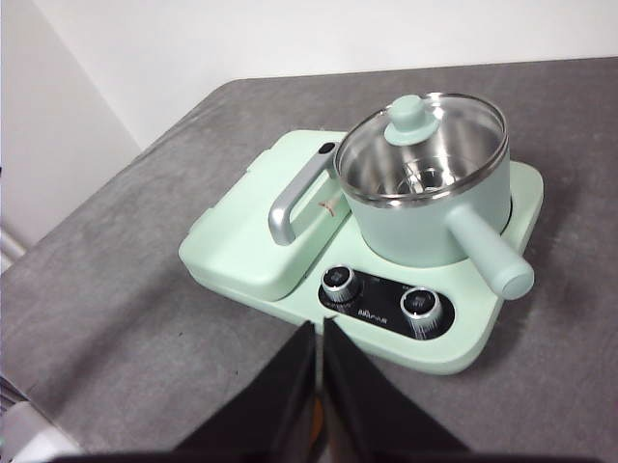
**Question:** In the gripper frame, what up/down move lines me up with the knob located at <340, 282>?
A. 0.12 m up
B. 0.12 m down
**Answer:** B.

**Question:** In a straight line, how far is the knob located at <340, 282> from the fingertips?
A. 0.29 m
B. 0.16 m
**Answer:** A.

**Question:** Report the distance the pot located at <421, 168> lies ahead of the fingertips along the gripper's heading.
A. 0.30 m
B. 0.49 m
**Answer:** A.

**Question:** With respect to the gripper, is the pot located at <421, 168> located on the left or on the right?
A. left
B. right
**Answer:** B.

